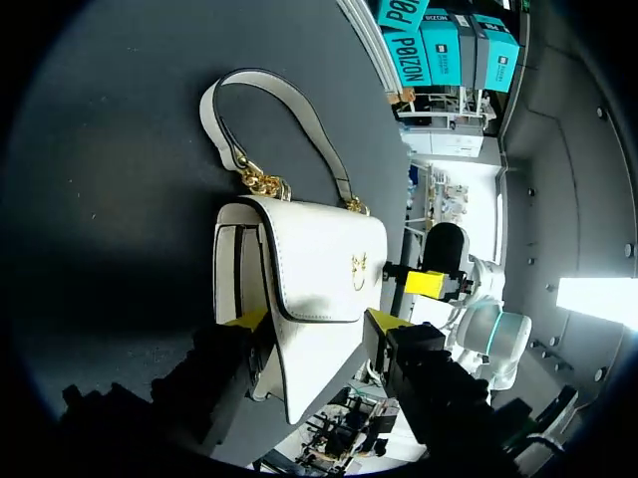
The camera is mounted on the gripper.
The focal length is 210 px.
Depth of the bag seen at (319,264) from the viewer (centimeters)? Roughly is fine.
12 cm.
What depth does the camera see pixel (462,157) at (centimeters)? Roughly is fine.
That's 387 cm.
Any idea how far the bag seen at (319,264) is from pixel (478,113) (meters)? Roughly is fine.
My estimate is 4.38 m.
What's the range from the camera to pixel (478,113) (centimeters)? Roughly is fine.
It's 248 cm away.
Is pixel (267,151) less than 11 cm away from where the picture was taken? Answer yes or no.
no
